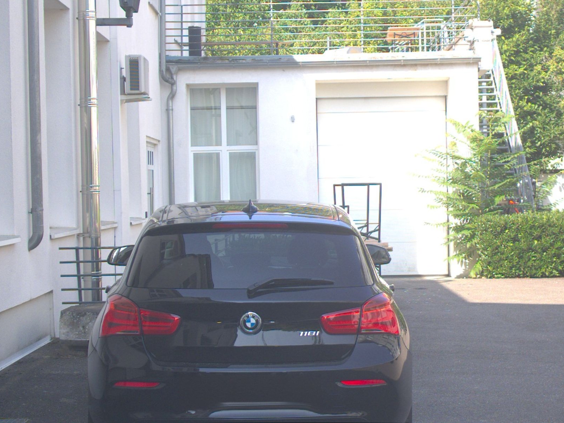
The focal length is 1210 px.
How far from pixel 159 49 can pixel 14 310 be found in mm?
10892

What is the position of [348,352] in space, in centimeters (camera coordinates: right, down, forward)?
(33, 70, 602)

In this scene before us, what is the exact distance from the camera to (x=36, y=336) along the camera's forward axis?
11051 mm

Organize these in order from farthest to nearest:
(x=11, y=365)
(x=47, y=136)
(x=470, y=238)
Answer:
(x=470, y=238), (x=47, y=136), (x=11, y=365)

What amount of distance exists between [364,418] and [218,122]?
55.8 feet

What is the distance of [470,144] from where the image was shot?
21.9m

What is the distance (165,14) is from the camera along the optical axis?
21.1 meters

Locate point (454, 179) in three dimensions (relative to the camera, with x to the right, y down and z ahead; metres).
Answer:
(3.16, -0.58, 22.05)

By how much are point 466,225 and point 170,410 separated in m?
16.4

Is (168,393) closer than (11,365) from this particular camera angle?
Yes

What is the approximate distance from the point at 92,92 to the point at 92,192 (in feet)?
3.66

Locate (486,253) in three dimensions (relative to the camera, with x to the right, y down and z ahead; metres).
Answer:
(3.70, 0.77, 21.88)

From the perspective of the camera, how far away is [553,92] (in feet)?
109

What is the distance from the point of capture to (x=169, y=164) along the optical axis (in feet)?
71.2

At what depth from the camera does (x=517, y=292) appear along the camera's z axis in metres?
17.5

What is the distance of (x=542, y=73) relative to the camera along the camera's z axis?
32.8 m

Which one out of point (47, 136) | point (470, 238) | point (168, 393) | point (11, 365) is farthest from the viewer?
point (470, 238)

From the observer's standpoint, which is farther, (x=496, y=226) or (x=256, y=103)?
(x=256, y=103)

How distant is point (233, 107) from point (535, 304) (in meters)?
8.53

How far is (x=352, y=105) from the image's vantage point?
2265 cm

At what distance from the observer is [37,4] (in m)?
11.0

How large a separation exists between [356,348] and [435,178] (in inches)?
664

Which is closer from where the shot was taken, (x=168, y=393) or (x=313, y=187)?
(x=168, y=393)
